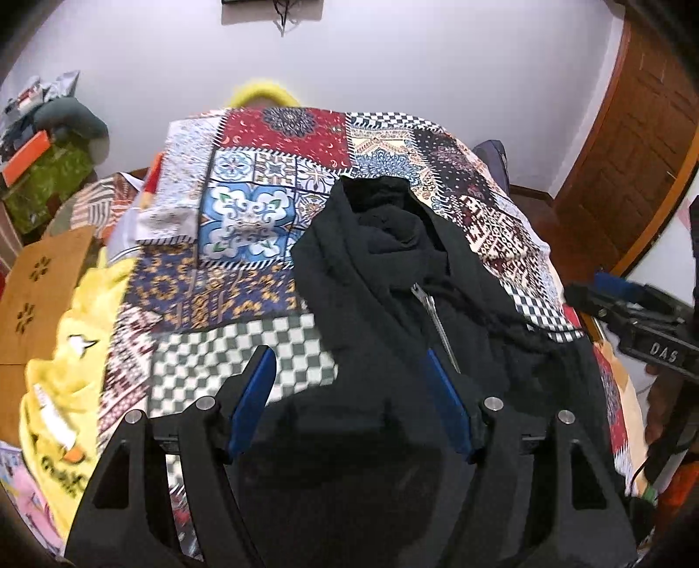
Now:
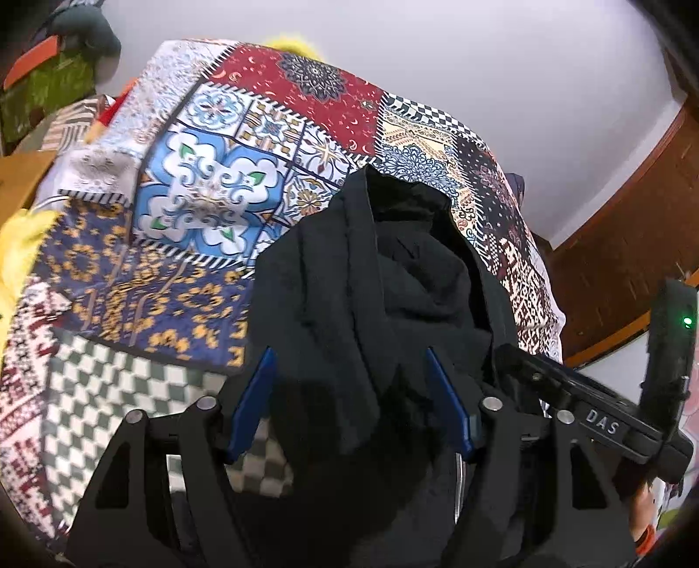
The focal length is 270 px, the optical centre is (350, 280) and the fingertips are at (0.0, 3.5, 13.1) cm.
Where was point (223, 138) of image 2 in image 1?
[246, 183]
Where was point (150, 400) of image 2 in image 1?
[238, 352]
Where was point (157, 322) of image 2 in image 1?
[236, 300]
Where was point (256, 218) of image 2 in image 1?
[282, 230]
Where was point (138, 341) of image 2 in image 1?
[225, 317]
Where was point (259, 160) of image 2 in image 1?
[274, 192]
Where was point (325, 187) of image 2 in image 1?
[322, 198]
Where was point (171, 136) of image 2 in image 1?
[212, 190]
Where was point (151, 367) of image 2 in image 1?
[238, 327]
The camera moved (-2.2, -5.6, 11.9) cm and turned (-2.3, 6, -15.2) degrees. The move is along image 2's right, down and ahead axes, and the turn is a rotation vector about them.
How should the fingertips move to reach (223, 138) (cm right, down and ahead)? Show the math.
Same point in image 1: (246, 183)
Lens distortion: too large to triangulate
Estimated depth ~ 20.8 cm
Right of the camera ~ -11.9 cm
Down from the camera ~ -13.3 cm
Offset = (right, down, depth) - fingertips = (-11.9, -13.3, 20.8) - (0.0, 3.5, 13.1) = (-11.9, -16.8, 7.7) cm
Would the fingertips close on that exact spot? no
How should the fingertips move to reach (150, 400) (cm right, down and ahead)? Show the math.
Same point in image 1: (238, 352)
Lens distortion: too large to triangulate
Estimated depth ~ 13.8 cm
Right of the camera ~ -14.2 cm
Down from the camera ~ 8.6 cm
Offset = (right, down, depth) - fingertips = (-14.2, 8.6, 13.8) - (0.0, 3.5, 13.1) = (-14.2, 5.1, 0.7) cm
Would the fingertips close on that exact spot? no
